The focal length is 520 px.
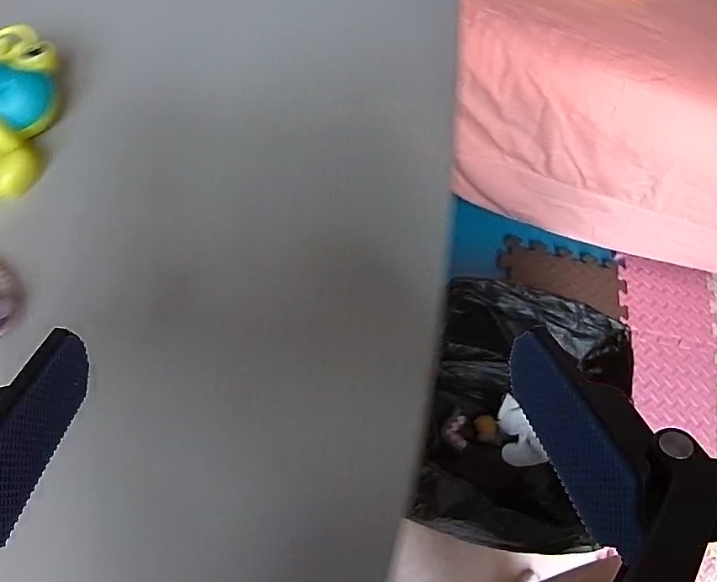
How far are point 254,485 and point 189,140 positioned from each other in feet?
0.41

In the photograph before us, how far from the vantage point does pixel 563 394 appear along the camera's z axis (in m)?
0.09

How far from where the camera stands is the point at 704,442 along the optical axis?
35.44 inches

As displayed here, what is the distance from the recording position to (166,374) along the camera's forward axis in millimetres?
144

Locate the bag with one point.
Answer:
(519, 321)

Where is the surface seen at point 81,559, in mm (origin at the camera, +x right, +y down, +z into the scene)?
(-72, 78, 115)

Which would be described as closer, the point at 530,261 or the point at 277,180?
the point at 277,180

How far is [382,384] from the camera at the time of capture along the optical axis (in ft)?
0.50

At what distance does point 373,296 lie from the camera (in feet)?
0.54

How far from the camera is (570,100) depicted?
75.7 centimetres

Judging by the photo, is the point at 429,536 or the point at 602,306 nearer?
the point at 429,536

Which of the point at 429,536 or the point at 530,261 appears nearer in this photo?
the point at 429,536

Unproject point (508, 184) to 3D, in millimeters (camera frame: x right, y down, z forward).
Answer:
(285, -191, 935)

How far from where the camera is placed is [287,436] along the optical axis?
0.14 m

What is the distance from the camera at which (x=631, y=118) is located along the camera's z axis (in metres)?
0.76

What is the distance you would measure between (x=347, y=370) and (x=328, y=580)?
0.204ft

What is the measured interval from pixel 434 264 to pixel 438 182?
0.04 metres

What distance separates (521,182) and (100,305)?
2.917ft
